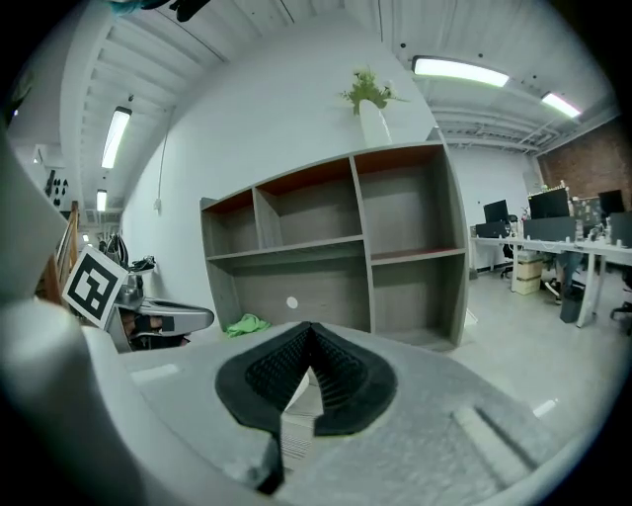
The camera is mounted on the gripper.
Distance of the spot at (240, 141) from the lens? Roughly is fine. Use a full sentence.
Measured from the camera, the spot at (240, 141) is 596mm away.
Distance of the spot at (286, 281) from the lens? Roughly is fine. Use a full sentence.
Measured from the camera, the spot at (286, 281) is 574mm away.
Distance of the spot at (282, 269) from the lens? Roughly is fine. Use a full sentence.
Measured from the camera, the spot at (282, 269) is 573mm away.
